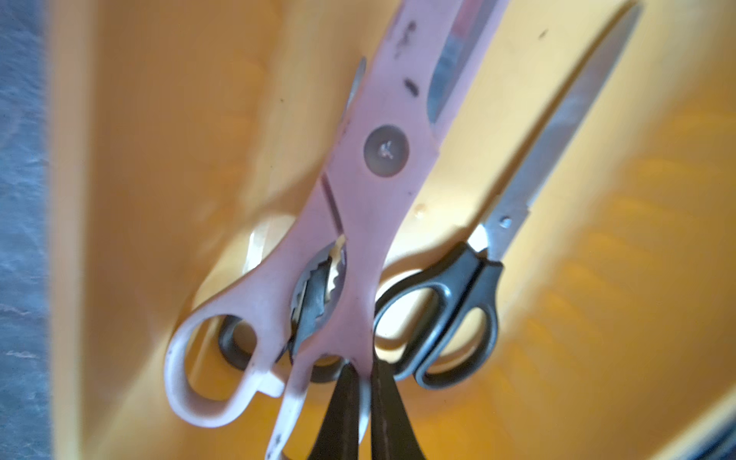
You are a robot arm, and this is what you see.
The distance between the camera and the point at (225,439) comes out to 10.9 cm.
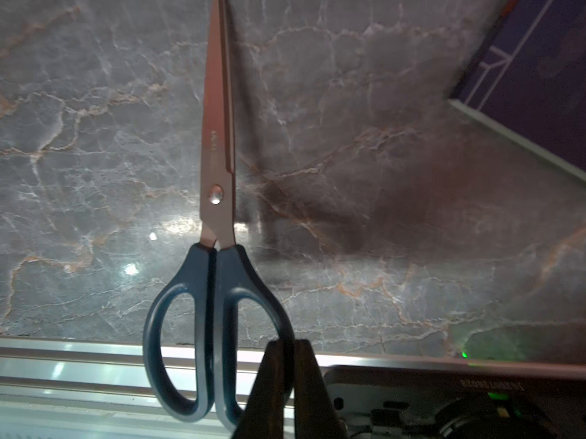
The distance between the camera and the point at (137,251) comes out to 14.9 cm.
